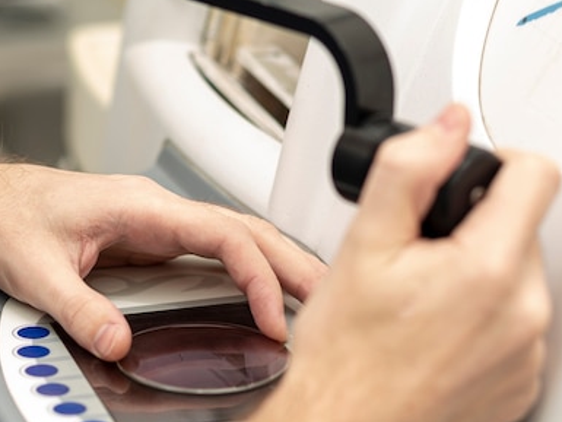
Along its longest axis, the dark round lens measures 7 cm.
